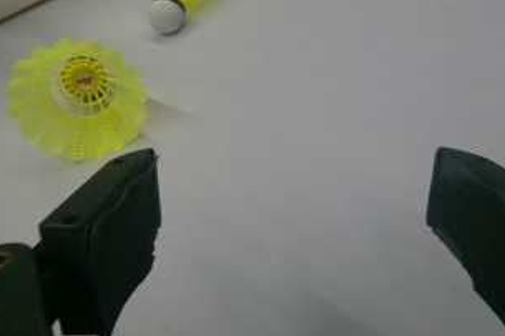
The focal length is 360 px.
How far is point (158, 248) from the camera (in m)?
0.16
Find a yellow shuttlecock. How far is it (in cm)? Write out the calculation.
Position in the image: (77, 93)
Edge pixels: (76, 42), (76, 158)
Size in pixels = 158 − 42 = 116 px
True size ≈ 6.2 cm
Distance from the camera = focal length × true size ÷ size in pixels = 360 × 6.2 ÷ 116 = 19.2 cm
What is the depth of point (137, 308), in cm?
13.9
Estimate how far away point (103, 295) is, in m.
0.07
